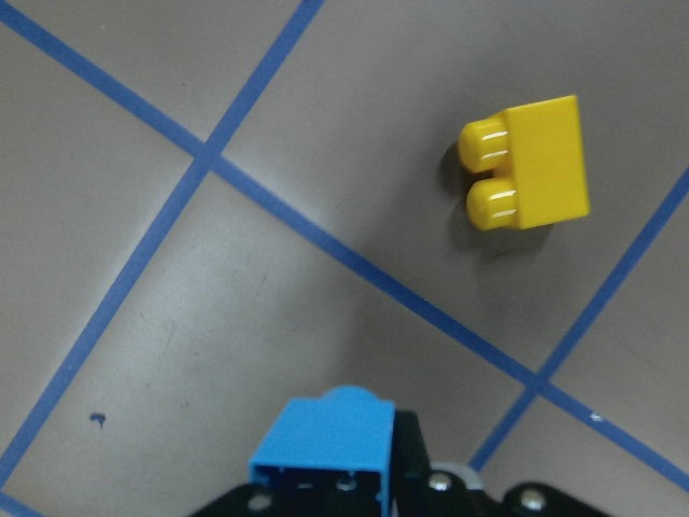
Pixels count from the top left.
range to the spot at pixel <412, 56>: 27.9 cm
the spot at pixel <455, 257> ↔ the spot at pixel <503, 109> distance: 8.9 cm
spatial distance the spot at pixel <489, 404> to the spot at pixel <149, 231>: 22.8 cm
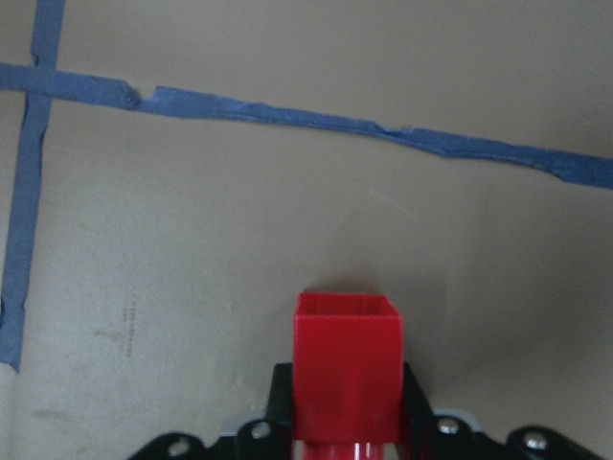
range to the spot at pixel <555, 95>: 14.9 cm
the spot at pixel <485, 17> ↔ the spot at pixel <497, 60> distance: 1.5 cm
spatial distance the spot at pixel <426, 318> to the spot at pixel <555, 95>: 8.7 cm
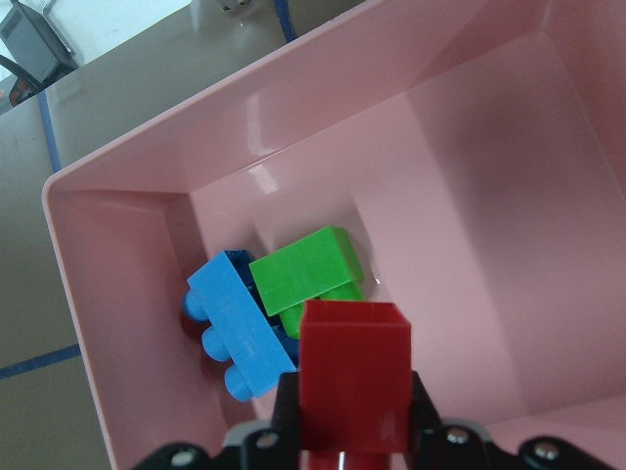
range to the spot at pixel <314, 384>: 13.2 cm
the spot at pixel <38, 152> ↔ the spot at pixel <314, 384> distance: 40.5 cm
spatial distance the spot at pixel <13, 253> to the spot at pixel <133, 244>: 18.7 cm
